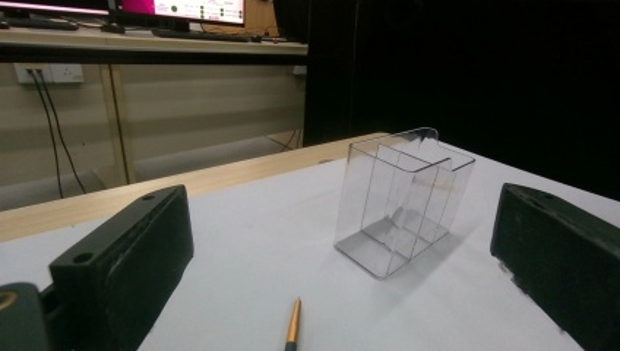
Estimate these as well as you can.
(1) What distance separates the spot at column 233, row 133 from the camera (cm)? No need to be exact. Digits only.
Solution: 164
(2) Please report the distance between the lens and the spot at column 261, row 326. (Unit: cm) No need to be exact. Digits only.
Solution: 21
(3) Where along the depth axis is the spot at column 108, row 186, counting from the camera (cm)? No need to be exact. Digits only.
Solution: 133
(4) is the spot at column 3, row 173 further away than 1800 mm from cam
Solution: No.
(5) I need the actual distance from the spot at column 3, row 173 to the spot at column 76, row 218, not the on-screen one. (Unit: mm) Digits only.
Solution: 1077
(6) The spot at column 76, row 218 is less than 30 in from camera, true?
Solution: Yes.
